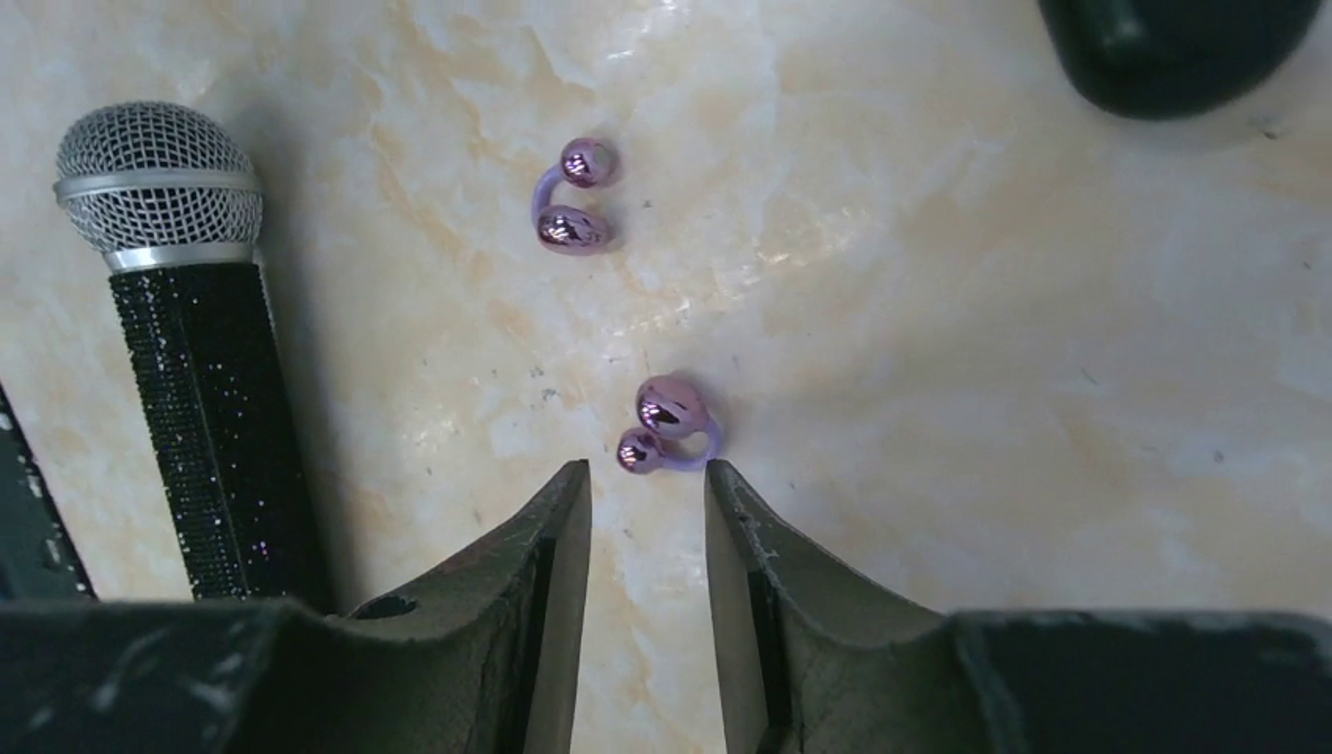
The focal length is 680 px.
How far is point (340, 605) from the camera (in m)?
0.247
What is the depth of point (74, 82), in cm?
25.1
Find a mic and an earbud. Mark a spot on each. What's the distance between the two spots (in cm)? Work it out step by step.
Mic: at (159, 197), depth ≈ 18.7 cm
Earbud: at (575, 234), depth ≈ 17.2 cm
Difference in the image plane ≈ 11.9 cm
Depth difference = 18.7 − 17.2 = 1.5 cm
Total distance = √(difference in the image plane² + depth difference²) = √(11.9² + 1.5²) = 12.0 cm
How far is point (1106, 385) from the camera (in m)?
0.147
